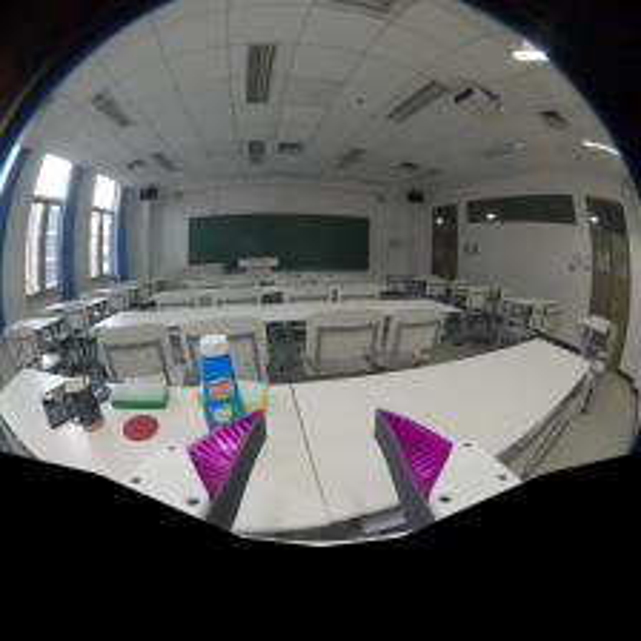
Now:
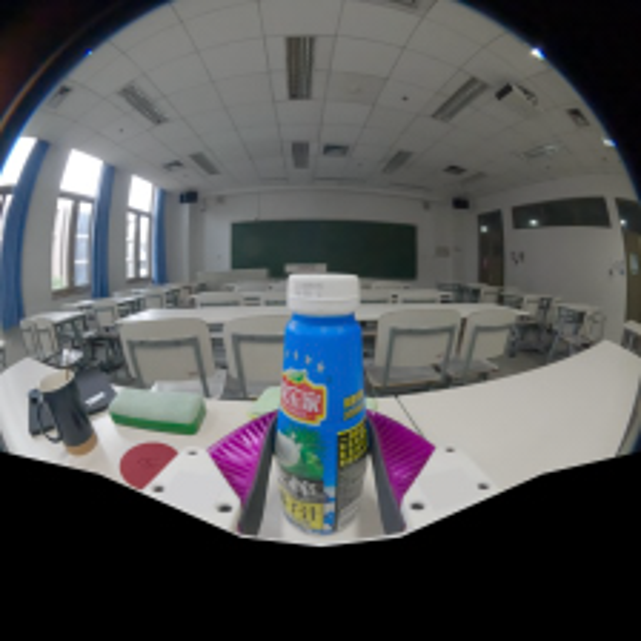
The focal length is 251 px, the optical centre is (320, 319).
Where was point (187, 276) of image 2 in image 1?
[147, 273]
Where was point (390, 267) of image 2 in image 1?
[342, 259]
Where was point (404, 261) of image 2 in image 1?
[357, 253]
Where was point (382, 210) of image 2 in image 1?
[335, 204]
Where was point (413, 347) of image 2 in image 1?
[340, 342]
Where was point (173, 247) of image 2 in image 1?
[133, 243]
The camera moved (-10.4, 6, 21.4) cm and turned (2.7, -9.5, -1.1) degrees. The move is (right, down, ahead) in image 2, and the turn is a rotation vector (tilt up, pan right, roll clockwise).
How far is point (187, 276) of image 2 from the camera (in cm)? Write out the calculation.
In image 1: (147, 273)
Lens distortion: too large to triangulate
Depth ≈ 521.7 cm
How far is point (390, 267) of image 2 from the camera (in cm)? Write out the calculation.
In image 1: (342, 259)
Lens distortion: small
Without the rotation = (342, 259) rotated by (-2.7, 9.5, 1.1) degrees = (386, 271)
Parallax in x = 386 − 390 = -4 px, too small to triangulate
Depth ≈ 587.6 cm
